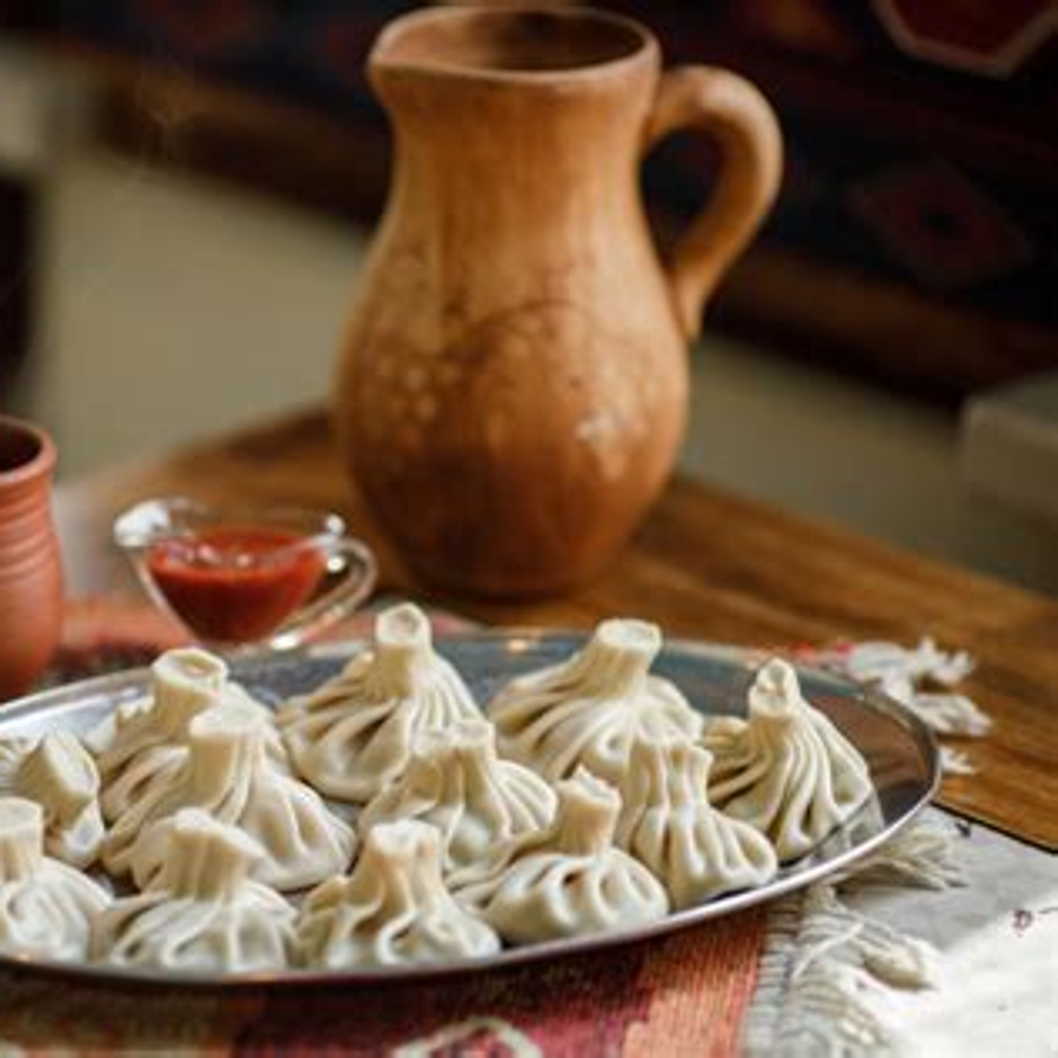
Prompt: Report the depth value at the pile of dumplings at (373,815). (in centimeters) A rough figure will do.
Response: 137 centimeters

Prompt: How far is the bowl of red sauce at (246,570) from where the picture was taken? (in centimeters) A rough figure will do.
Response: 156 centimeters

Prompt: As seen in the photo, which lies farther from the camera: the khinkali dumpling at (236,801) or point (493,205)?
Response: Point (493,205)

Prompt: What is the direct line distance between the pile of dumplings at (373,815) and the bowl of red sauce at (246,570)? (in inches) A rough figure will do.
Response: 8 inches

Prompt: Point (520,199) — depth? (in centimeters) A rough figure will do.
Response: 159 centimeters

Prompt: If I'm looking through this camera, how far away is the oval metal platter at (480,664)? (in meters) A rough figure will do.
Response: 1.52 meters

